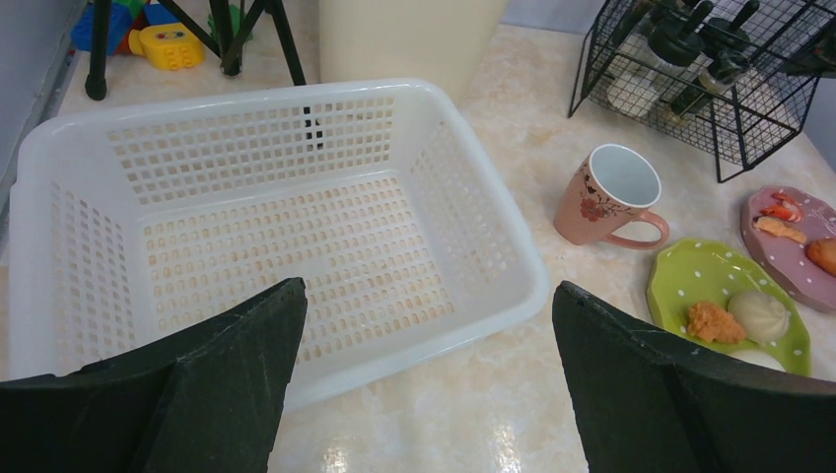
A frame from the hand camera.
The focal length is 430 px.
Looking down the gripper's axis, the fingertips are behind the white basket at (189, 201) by 20 centimetres.
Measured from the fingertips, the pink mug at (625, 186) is 39 centimetres away.
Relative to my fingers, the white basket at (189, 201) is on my left.
